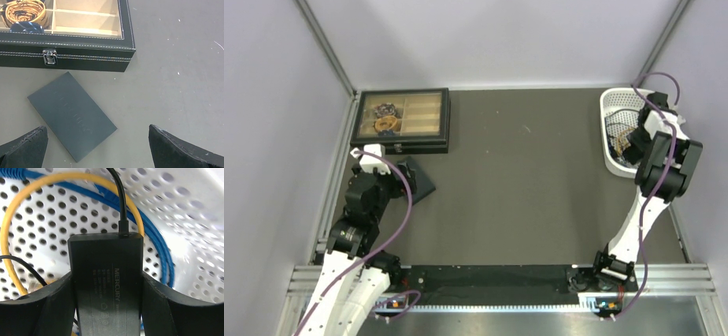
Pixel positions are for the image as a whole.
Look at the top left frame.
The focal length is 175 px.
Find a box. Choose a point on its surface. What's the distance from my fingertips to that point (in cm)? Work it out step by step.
Where the fingertips would meet: at (97, 129), depth: about 14.9 cm
Box: at (71, 115), depth: about 34.4 cm
Ahead = object depth - fingertip depth = 34.4 - 14.9 = 19.5 cm
Right of the fingertips: about -4.9 cm
Down from the fingertips: about -0.3 cm
Total distance = sqrt(ahead^2 + right^2 + down^2) = sqrt(19.5^2 + (-4.9)^2 + (-0.3)^2) = 20.1 cm
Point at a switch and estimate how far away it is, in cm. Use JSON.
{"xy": [49, 57], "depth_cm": 34.6}
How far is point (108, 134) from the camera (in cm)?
34.8
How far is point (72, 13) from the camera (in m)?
0.396
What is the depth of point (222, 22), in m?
0.528
